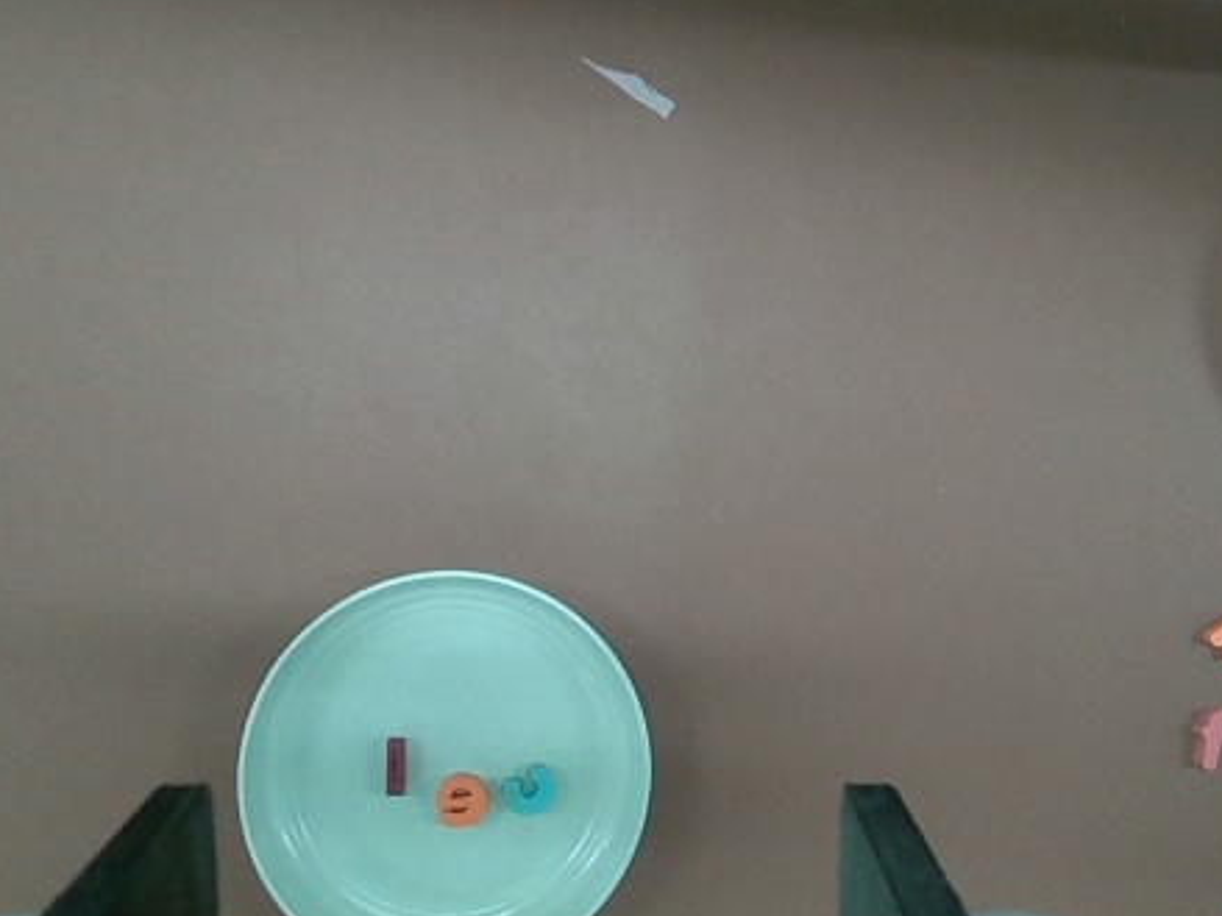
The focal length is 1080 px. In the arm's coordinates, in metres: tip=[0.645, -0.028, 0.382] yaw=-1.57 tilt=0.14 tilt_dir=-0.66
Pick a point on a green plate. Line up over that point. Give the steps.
Green plate: pixel (469, 666)
Where the gripper would land: (517, 538)
Error right in the picture: about -0.025 m
Error up in the picture: about -0.064 m
Picture right, in the arm's axes = (cos(yaw), sin(yaw)) = (cos(-1.57), sin(-1.57)) = (0.001, -1.000)
Picture up, in the arm's axes = (-sin(yaw), cos(yaw)) = (1.000, 0.001)
Move = error right * picture right + error up * picture up = -0.025 * (0.001, -1.000) + (-0.064) * (1.000, 0.001) = (-0.064, 0.025) m
New position = tip + move = (0.645, -0.028) + (-0.064, 0.025) = (0.581, -0.003) m
Distance to move = sqrt((-0.064)^2 + 0.025^2) = 0.069 m
Already lined up (within 0.02 m)? 0.069 >= 0.02, so no
